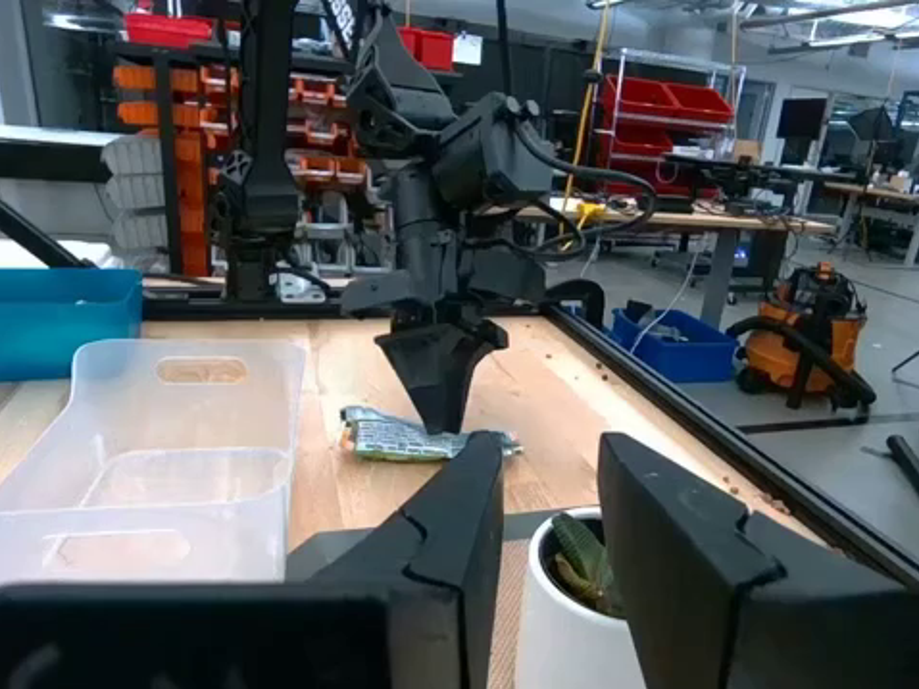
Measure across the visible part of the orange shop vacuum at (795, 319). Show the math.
Actual span: about 53.1 cm
Opposite edges: (791, 273), (804, 394)
Span in the image = sqrt((804 - 791)^2 + (394 - 273)^2) = 122 px
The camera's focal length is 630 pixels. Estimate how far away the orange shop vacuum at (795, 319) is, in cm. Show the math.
Distance from the camera = focal length * actual span / span in the image = 630 * 53.1 / 122 = 274.2 cm
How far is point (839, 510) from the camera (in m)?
0.413
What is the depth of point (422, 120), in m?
0.471
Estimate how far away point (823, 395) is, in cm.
276.2
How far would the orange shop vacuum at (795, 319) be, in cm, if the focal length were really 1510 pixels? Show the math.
Distance from the camera = focal length * actual span / span in the image = 1510 * 53.1 / 122 = 657.2 cm
